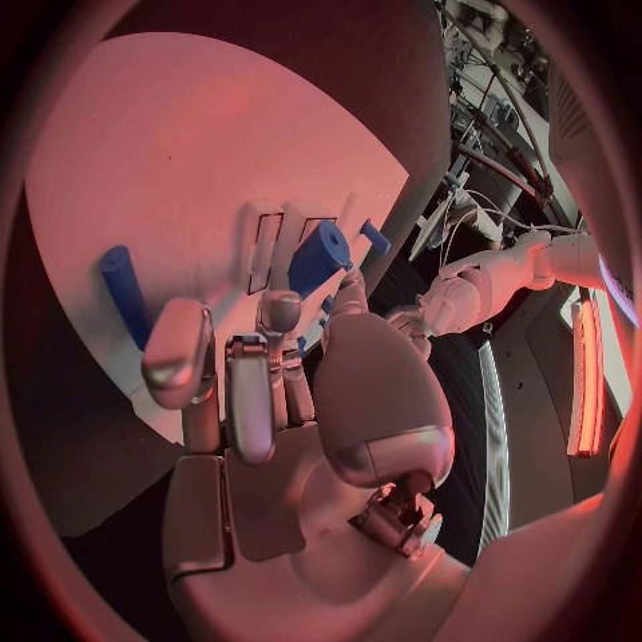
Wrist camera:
distance camera to the spot at pixel 209,190: 7 cm
range to the spot at pixel 439,343: 152 cm
the spot at pixel 454,285 depth from viewpoint: 27 cm
the spot at pixel 211,153 camera depth: 6 cm
viewer distance to the spot at pixel 245,302: 15 cm
the spot at pixel 293,237 distance from lens: 12 cm
the spot at pixel 175,420 distance from lens: 17 cm
